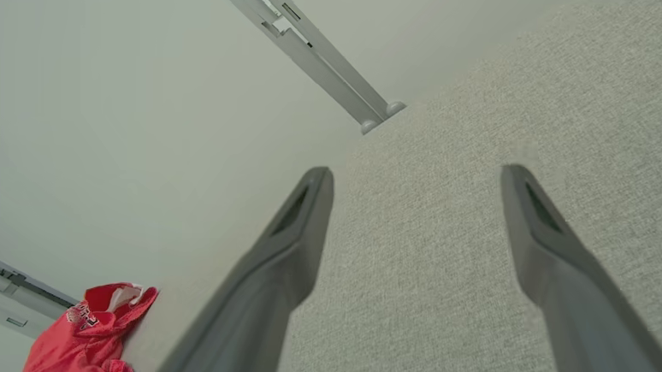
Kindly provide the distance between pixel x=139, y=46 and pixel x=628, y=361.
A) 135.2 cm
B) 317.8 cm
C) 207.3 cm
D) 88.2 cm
D)
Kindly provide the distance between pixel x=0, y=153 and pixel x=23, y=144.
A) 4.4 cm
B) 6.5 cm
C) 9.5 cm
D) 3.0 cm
B)
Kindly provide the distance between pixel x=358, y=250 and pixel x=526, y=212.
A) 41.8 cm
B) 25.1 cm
B)
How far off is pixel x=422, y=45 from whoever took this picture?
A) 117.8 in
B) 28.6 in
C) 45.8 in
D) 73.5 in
B)
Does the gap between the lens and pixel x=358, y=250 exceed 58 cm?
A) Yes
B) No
B)
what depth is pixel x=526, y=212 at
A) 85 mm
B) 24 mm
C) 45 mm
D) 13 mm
A)
